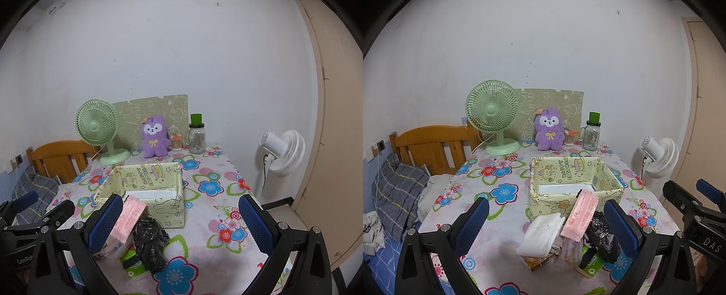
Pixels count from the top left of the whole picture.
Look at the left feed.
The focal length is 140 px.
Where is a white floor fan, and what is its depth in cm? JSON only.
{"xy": [281, 151], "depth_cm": 61.3}
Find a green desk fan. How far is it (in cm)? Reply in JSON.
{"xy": [99, 127], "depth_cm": 51.3}
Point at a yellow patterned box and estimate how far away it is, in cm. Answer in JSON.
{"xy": [145, 181], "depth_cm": 40.0}
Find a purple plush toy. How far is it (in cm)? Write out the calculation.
Position in the image: (154, 137)
Edges: (141, 137), (167, 135)
Size in pixels = √((167 − 141)² + (137 − 135)²) = 26 px
Real size ≈ 12.6 cm
Depth = focal length × real size / size in pixels = 140 × 12.6 / 26 = 67.8 cm
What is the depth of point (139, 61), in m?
0.60
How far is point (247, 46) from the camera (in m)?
0.56
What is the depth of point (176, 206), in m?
0.26
